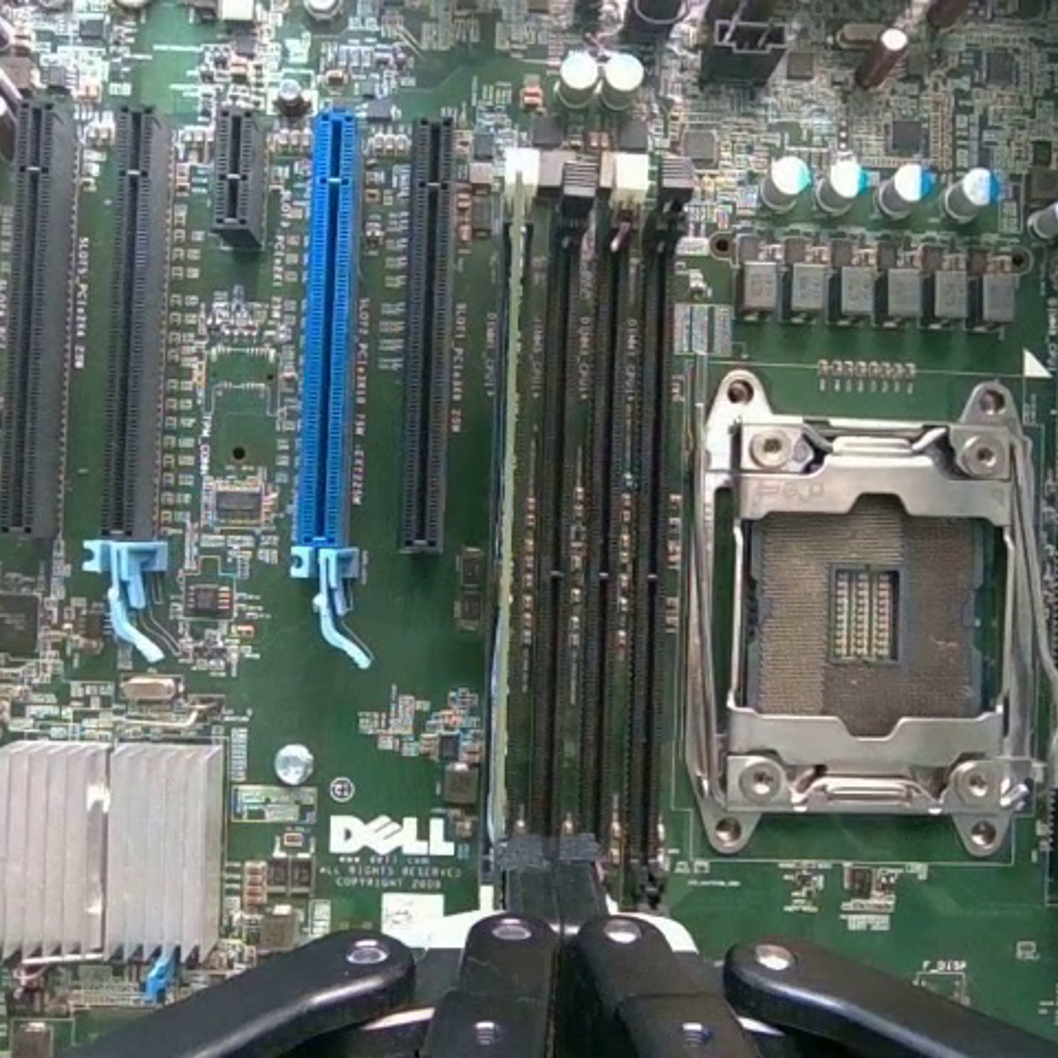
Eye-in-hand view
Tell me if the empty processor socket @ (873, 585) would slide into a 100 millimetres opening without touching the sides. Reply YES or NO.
YES
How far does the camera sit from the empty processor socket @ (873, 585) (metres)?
around 0.188 metres
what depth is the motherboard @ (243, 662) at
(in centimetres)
around 18.7 centimetres
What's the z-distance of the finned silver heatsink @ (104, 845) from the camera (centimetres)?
around 17.7 centimetres
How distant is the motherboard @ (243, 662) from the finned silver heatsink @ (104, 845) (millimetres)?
around 46 millimetres
